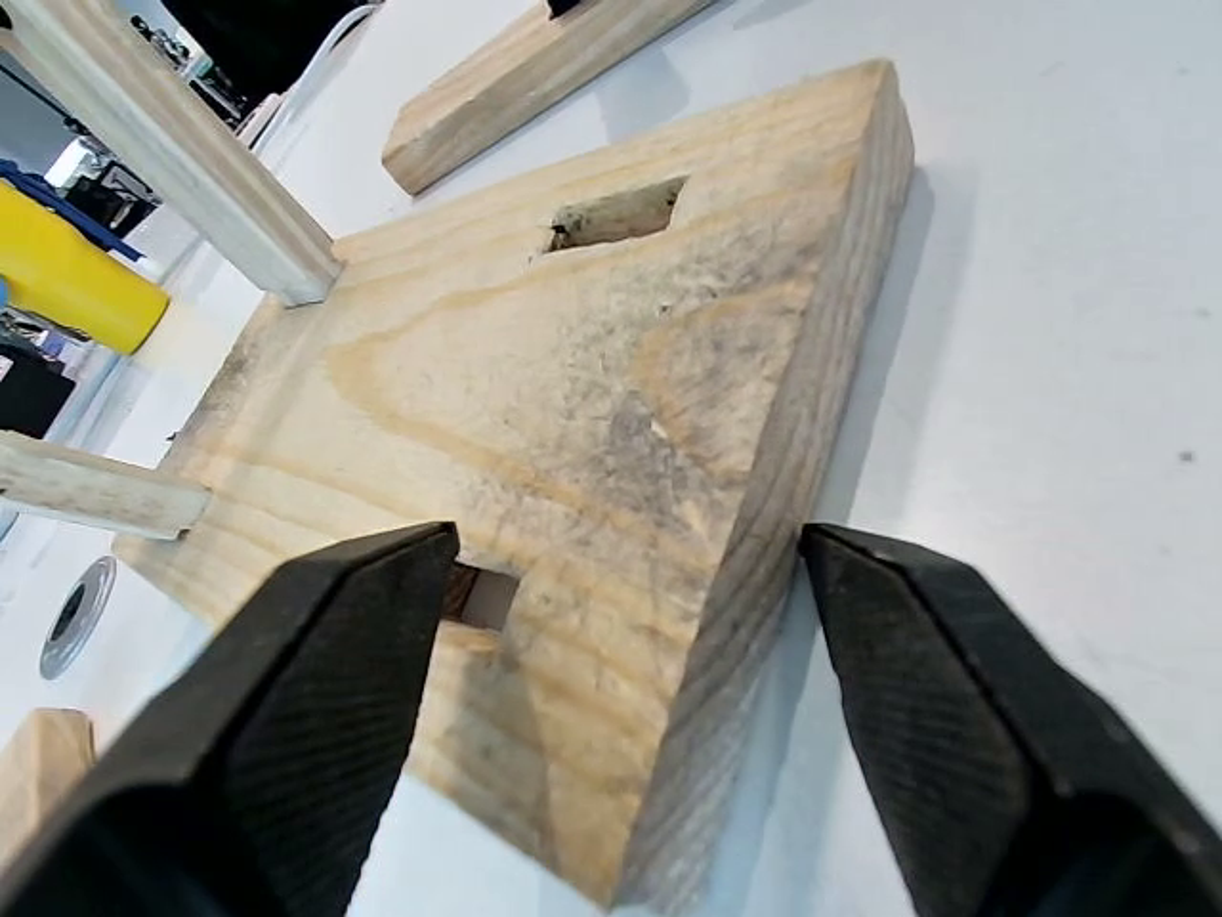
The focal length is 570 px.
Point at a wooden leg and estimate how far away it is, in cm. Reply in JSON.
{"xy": [79, 46], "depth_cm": 15.9}
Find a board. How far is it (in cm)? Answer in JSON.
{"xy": [587, 362], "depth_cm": 11.0}
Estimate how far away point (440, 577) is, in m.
0.089
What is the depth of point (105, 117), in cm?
17.5
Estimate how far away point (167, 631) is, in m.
0.210
